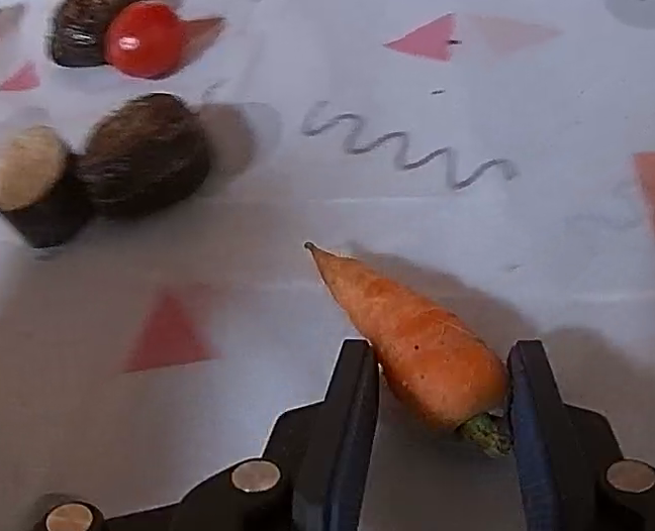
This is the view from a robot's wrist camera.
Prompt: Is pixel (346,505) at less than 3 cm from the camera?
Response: No.

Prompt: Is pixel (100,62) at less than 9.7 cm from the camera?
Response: No.

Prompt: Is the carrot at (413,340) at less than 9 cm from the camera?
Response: No.

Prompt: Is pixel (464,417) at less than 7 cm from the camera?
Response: No.

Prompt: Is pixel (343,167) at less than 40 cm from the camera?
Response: Yes.

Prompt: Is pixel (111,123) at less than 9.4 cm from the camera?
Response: No.

